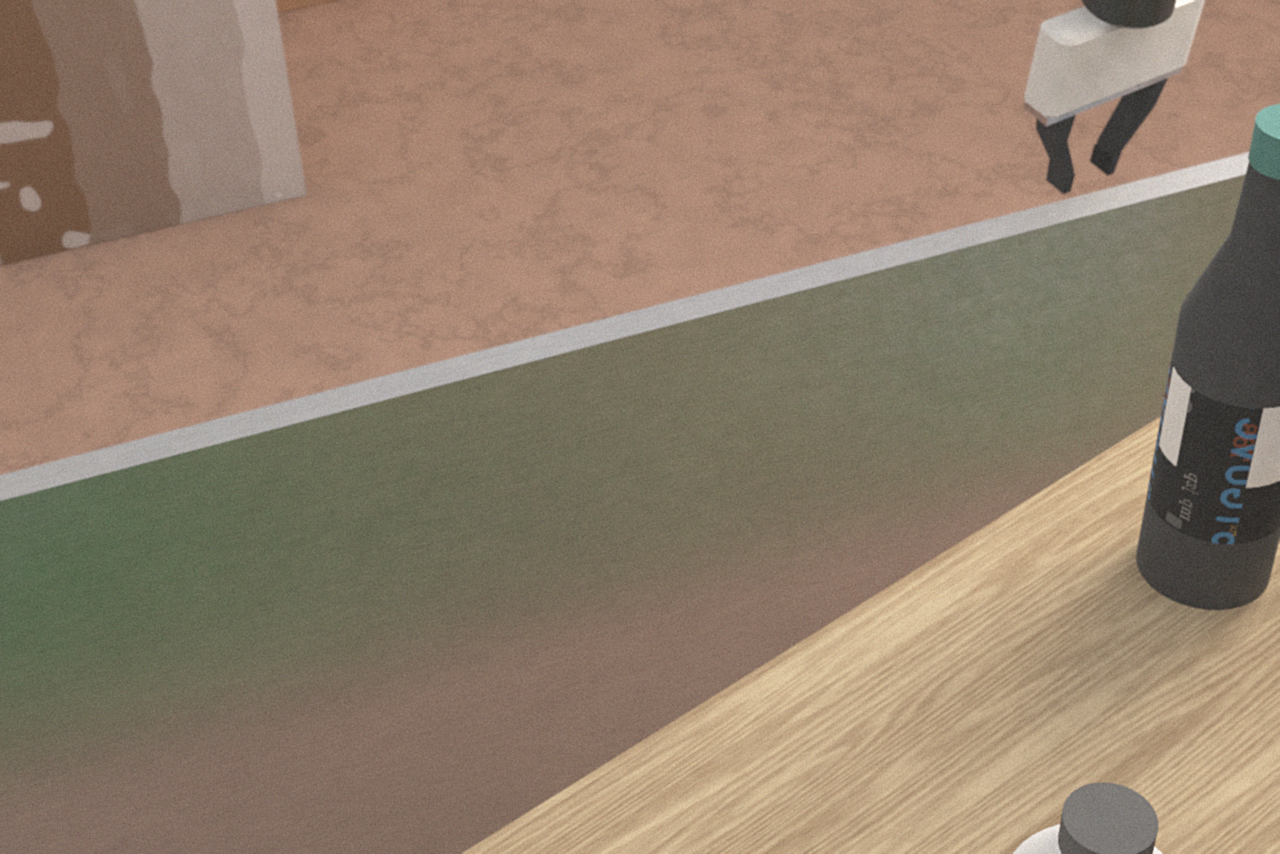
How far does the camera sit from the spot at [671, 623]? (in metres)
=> Approx. 1.18 metres.
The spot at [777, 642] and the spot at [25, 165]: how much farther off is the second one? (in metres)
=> Approx. 1.58 metres.
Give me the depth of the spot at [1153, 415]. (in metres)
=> Approx. 1.24 metres.
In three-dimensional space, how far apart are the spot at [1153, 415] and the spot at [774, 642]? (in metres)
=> Approx. 0.28 metres.
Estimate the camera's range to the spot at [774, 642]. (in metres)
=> Approx. 1.23 metres.
